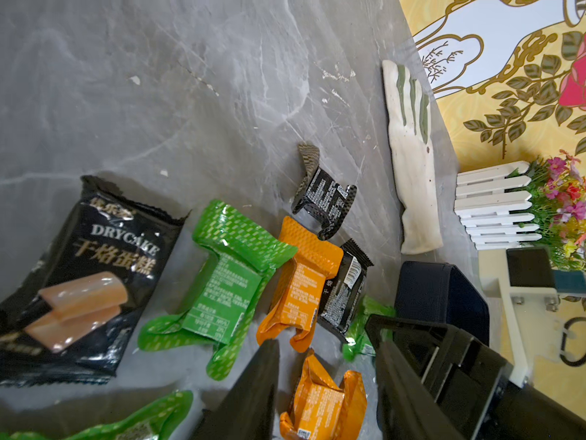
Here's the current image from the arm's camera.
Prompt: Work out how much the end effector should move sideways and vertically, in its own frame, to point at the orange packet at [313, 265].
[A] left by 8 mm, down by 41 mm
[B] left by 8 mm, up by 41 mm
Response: A

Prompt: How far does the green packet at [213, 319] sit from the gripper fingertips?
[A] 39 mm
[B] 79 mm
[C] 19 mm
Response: B

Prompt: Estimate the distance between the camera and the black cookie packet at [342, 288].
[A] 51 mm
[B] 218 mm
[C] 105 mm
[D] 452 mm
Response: B

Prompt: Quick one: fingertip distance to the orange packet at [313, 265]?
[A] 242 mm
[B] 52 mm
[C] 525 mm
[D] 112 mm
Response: D

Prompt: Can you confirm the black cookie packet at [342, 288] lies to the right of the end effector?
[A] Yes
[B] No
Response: A

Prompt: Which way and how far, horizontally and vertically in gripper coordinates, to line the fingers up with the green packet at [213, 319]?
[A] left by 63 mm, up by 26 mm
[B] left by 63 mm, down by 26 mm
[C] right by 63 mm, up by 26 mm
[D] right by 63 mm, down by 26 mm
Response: B

